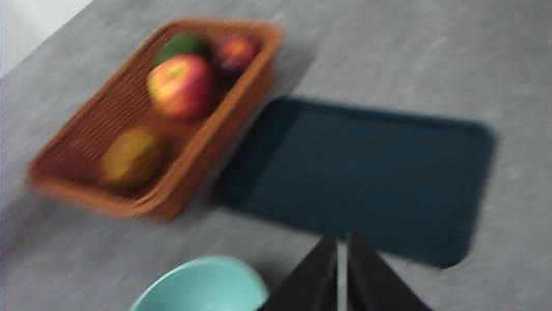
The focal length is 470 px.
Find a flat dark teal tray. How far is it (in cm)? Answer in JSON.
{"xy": [362, 173], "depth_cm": 46.9}
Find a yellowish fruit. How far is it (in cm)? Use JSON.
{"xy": [131, 158], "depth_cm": 48.8}
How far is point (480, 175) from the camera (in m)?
0.433
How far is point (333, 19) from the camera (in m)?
0.667
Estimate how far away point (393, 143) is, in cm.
48.6
